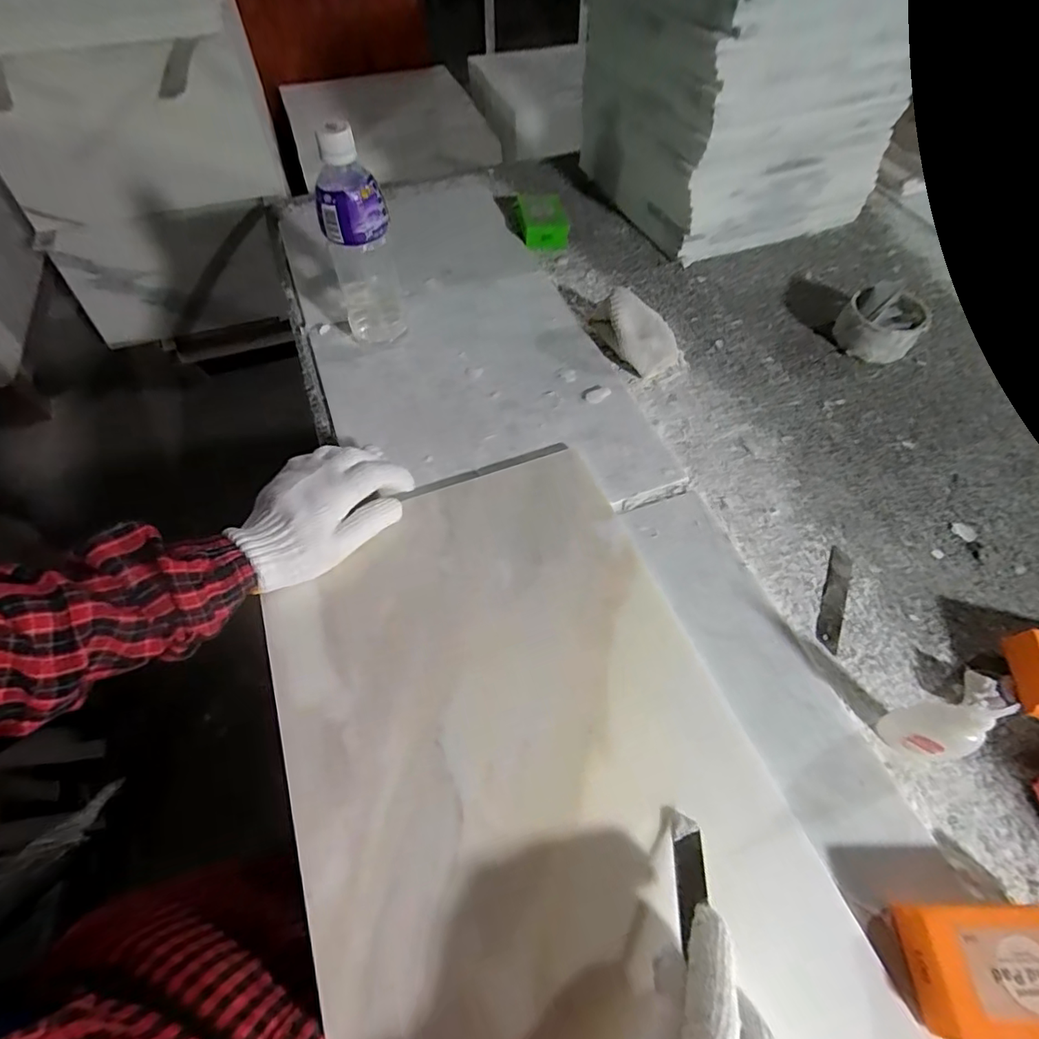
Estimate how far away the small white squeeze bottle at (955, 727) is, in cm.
34.6
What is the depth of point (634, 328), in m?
0.550
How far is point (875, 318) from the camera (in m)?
0.580
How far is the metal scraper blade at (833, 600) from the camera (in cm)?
44.4
